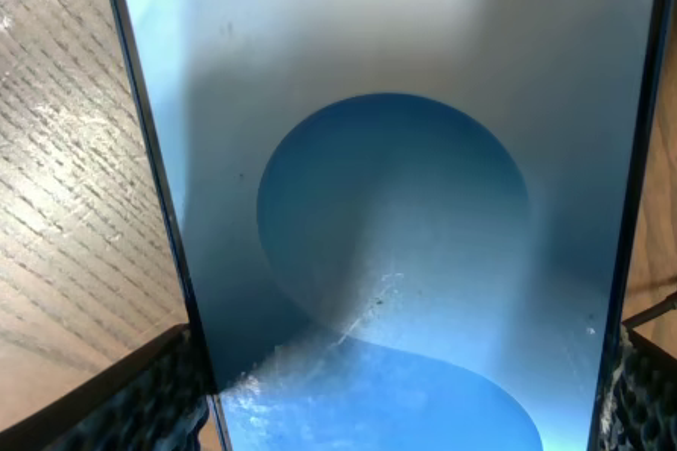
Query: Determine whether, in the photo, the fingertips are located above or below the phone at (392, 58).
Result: below
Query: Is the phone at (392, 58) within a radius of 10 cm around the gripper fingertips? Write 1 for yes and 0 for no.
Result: 1
